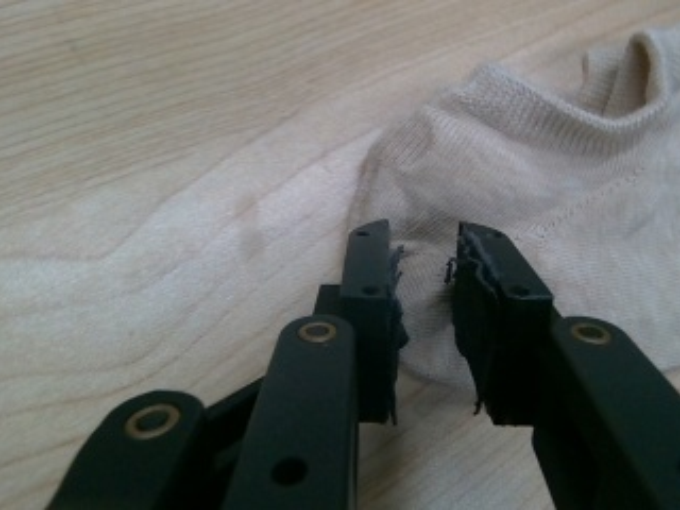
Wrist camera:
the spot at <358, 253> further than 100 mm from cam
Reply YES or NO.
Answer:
NO
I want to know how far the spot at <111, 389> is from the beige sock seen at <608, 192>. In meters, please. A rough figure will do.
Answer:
Around 0.12 m.
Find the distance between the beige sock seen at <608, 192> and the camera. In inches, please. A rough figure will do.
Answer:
Its depth is about 4 in.
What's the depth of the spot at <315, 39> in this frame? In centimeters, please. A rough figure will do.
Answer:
13 cm.
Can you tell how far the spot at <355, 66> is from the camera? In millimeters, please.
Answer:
It's 125 mm away.
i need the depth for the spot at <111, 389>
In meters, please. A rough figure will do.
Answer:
That's 0.10 m.
